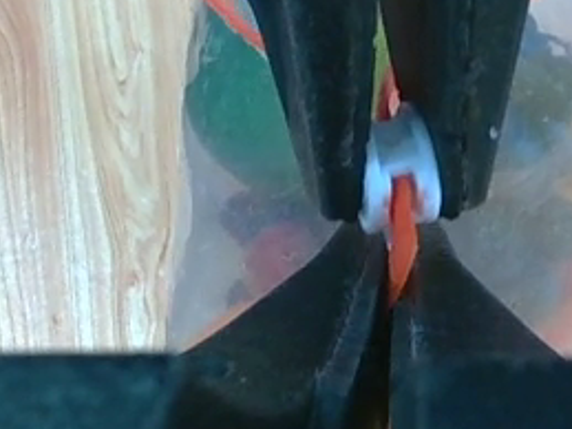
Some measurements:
- the point at 471,158 camera depth (meters): 0.103
- depth to the point at 96,268 (meters): 0.369
- spatial distance the point at 96,268 to the point at 56,182 (meters): 0.041
- camera-nearest of the point at 458,162 and the point at 56,182: point at 458,162
- the point at 378,270 z distance from camera (meters): 0.107
